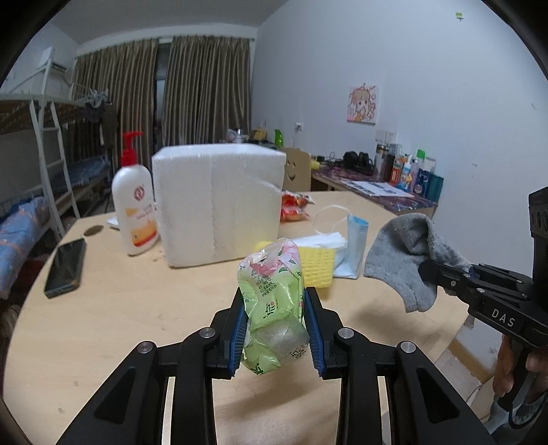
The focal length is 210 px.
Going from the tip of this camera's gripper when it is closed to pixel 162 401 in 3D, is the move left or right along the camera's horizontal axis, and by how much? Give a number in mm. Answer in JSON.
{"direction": "left", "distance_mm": 41}

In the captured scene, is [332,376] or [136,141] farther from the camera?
[136,141]

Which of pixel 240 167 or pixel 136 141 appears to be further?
pixel 136 141

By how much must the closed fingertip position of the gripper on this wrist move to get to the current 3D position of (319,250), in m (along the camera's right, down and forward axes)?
(0.059, -0.018, 0.150)

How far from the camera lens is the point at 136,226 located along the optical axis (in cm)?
28.4

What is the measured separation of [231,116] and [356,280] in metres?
3.677

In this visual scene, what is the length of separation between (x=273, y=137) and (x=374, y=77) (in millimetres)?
1710

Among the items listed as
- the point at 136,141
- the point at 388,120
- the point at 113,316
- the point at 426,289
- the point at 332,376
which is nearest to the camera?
the point at 332,376

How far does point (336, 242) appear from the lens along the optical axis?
0.348m

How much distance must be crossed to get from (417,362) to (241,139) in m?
2.852

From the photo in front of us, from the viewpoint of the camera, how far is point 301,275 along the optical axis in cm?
11.6

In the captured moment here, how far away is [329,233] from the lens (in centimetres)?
41.7

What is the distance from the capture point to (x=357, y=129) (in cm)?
134.9

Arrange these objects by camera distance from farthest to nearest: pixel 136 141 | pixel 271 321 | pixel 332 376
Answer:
pixel 136 141 → pixel 271 321 → pixel 332 376

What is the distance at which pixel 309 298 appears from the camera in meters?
0.105

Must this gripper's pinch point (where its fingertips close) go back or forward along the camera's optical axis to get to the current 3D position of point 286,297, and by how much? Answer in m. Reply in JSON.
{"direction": "back", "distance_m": 0.028}

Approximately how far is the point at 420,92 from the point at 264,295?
4.650 ft

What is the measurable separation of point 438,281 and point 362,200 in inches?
22.97

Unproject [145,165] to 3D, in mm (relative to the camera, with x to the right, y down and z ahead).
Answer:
(-2172, -1218, 2906)

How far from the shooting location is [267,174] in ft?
0.899

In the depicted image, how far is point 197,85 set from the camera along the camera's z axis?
261.1 cm

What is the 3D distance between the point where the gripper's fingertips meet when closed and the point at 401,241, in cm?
13.4

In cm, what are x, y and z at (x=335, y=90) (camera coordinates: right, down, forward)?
(51.5, -126.6, 142.8)

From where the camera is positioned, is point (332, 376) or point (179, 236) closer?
point (332, 376)

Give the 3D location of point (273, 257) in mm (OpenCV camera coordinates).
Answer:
(-1, 11, 123)

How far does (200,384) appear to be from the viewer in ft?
0.166

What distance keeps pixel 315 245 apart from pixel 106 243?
1.315 feet
